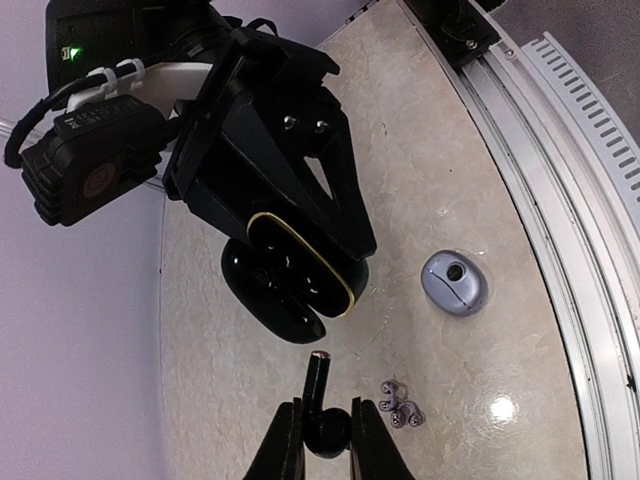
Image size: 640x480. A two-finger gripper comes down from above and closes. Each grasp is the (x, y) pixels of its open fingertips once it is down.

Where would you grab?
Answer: [[379, 423], [415, 388]]

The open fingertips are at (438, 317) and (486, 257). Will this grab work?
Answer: Yes

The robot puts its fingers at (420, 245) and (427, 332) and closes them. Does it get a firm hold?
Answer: No

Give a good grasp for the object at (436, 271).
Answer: [[435, 315], [479, 251]]

